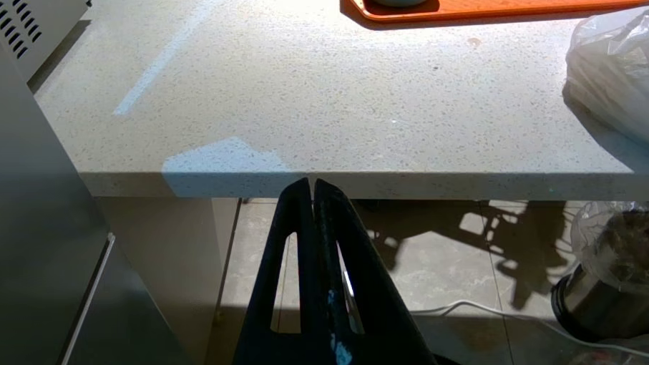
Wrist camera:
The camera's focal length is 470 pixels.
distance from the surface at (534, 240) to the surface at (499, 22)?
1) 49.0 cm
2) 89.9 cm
2)
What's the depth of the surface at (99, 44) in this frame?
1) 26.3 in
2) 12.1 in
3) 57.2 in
1)
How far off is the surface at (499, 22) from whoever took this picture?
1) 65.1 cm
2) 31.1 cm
1)
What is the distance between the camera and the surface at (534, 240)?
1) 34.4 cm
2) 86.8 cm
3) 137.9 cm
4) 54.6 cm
3)
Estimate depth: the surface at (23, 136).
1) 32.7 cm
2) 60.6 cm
1)
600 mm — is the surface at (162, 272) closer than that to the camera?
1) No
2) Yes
1)
